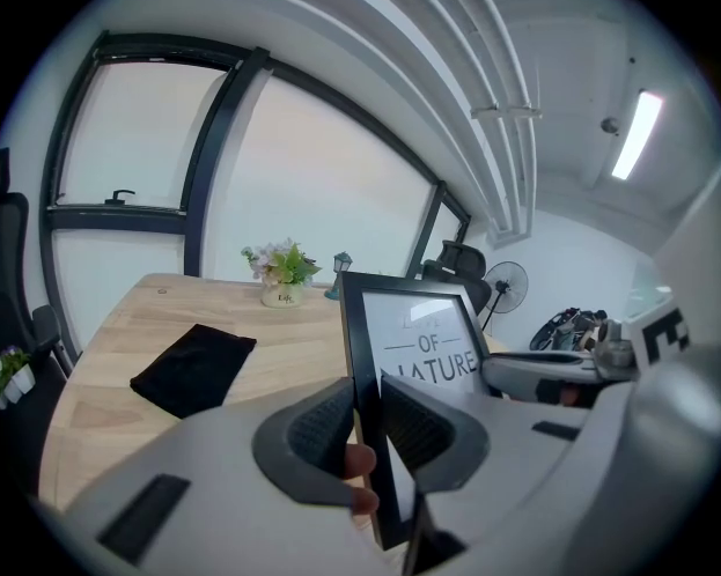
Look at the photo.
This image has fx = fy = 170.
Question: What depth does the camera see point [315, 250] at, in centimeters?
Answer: Roughly 106.6 centimeters.

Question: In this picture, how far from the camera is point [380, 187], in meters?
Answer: Maybe 1.166 meters.

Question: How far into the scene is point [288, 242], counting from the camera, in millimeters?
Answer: 541 millimeters from the camera.

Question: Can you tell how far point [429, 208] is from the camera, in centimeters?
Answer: Maybe 149.7 centimeters.

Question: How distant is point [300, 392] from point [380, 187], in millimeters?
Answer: Best guess: 1353 millimeters.

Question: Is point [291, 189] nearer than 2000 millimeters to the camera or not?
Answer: Yep.

